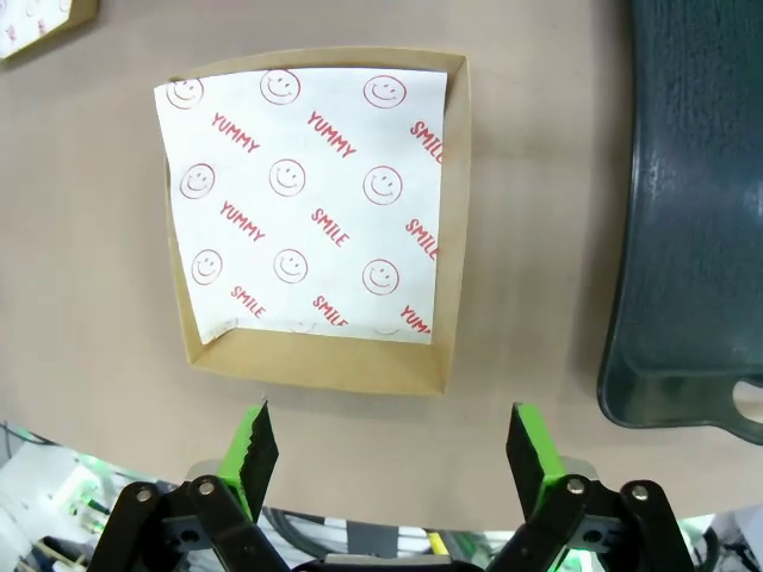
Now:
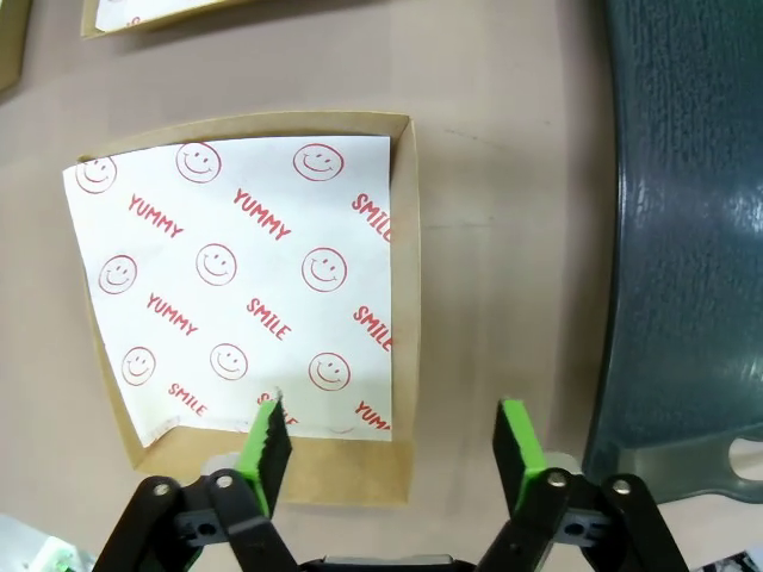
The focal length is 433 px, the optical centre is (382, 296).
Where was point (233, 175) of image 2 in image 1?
[309, 99]
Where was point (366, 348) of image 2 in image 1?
[415, 256]
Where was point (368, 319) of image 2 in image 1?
[418, 231]
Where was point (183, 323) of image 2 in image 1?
[251, 230]
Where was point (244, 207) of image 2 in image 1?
[317, 128]
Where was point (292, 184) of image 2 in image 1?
[361, 109]
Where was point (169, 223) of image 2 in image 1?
[248, 139]
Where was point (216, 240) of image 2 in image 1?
[289, 155]
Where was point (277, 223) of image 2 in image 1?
[344, 143]
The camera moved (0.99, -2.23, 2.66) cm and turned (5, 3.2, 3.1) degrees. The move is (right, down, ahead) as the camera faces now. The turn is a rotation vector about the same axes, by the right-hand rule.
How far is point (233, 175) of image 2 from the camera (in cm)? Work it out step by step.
In image 1: (309, 99)
Lens distortion: too large to triangulate
Depth by eye ≈ 14.7 cm
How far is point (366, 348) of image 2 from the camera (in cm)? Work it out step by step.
In image 1: (415, 256)
Lens distortion: small
With the camera's turn undone = (415, 256) rotated by (-5, -3.2, -3.1) degrees = (389, 293)
Shift in y = 293 - 348 = -55 px
Pixels from centre = 293 - 296 = -3 px
Depth = (focal length · move down - pixels from centre · move ahead) / shift = (433 · (-2.23) - (-3) · 2.66) / (-55) = (-965.59 - (-7.98)) / (-55) = -957.61 / (-55) = 17.4 cm
